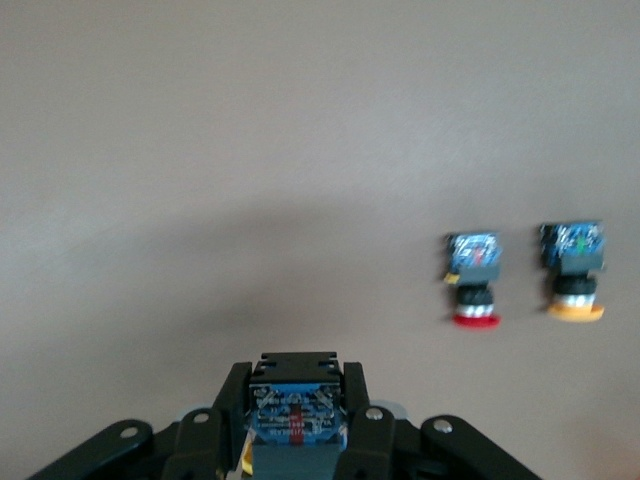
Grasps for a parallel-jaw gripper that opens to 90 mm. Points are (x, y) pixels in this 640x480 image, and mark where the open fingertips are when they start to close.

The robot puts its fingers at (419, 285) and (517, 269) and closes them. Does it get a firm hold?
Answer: Yes

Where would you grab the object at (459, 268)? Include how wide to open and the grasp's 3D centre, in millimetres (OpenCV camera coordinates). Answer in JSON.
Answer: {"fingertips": [[432, 280], [502, 274]], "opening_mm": 58, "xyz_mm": [121, 30, 323]}

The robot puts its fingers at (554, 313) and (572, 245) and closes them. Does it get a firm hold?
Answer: No

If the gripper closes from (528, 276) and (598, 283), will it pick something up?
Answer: Yes

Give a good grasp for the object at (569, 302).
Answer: [[558, 319], [585, 215]]

